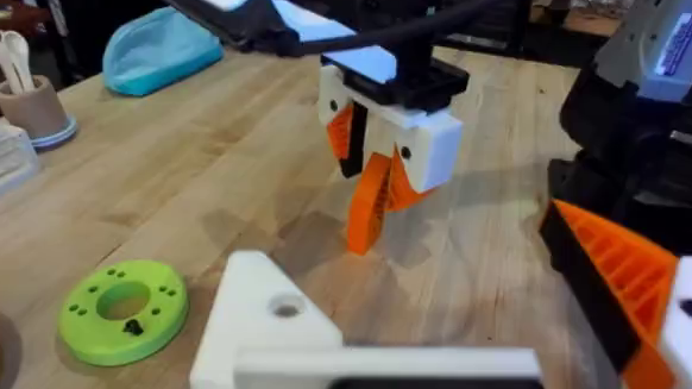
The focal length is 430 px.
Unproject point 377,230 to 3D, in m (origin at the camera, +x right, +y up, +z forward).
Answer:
(0.030, -0.034, 0.417)

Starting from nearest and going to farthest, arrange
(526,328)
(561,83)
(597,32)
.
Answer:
(526,328) < (561,83) < (597,32)

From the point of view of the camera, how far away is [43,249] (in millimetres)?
387

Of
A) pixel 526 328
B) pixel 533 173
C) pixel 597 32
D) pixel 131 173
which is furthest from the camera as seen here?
pixel 597 32

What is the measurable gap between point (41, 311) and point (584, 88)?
0.491 metres

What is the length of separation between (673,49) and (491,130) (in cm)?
30.4

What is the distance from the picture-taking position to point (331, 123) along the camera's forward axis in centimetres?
38.2

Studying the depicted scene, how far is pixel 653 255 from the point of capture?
12.1 centimetres

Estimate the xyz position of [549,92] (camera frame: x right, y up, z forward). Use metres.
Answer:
(0.347, 0.174, 0.745)

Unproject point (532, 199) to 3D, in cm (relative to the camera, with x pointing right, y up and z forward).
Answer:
(21.0, -0.5, 49.3)

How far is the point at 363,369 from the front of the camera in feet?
0.250

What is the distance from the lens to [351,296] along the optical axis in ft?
1.195

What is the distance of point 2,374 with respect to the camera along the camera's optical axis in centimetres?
29.2

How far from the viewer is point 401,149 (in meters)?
0.325

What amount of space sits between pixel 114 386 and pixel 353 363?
28.4 cm

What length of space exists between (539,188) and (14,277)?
532mm

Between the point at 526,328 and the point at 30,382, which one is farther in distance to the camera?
the point at 526,328

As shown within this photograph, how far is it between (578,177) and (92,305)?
1.424 ft

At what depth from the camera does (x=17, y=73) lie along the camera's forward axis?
1.644 ft

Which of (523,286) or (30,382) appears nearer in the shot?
(30,382)

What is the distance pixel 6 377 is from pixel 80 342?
0.176 ft

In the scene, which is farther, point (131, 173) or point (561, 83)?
point (561, 83)

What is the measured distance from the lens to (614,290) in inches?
4.77
